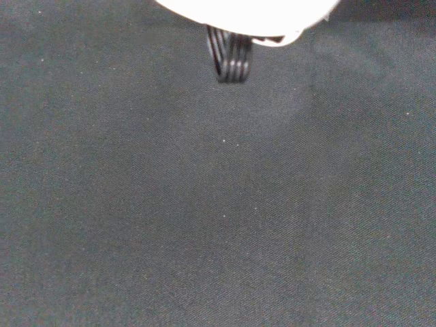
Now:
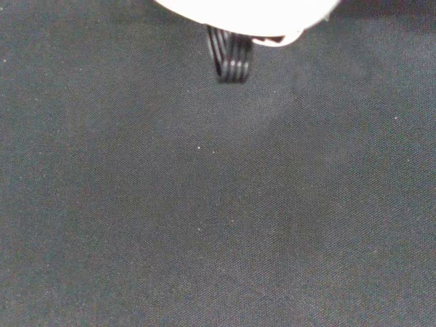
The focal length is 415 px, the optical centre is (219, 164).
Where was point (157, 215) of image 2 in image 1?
[185, 203]
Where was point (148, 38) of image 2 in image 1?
[176, 39]
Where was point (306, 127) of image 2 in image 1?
[324, 122]
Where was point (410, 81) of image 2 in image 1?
[421, 80]
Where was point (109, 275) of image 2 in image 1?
[141, 258]
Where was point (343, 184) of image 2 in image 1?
[359, 175]
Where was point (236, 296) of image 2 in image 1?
[259, 277]
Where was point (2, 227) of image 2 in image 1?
[41, 214]
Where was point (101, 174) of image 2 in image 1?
[133, 165]
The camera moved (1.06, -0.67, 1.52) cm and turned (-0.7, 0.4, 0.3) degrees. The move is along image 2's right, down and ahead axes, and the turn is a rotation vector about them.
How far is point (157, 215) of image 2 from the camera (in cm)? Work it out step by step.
Match in image 1: (185, 203)
Lens distortion: small
Corrected for the turn = (185, 203) rotated by (0.7, -0.4, -0.3) degrees = (182, 198)
Disparity in x = 182 - 157 = 25 px
Pixels from centre = 182 - 219 = -37 px
Depth = (focal length × move right - pixels from centre × move ahead) / disparity = (415 × 1.06 - (-37) × 1.52) / 25 = (439.9 - (-56.24)) / 25 = 496.14 / 25 = 19.8 cm
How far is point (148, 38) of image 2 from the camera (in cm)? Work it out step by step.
Match in image 1: (176, 39)
Lens distortion: small
Corrected for the turn = (176, 39) rotated by (0.7, -0.4, -0.3) degrees = (172, 34)
Disparity in x = 172 - 148 = 24 px
Pixels from centre = 172 - 219 = -47 px
Depth = (focal length × move right - pixels from centre × move ahead) / disparity = (415 × 1.06 - (-47) × 1.52) / 24 = (439.9 - (-71.44)) / 24 = 511.34 / 24 = 21.3 cm
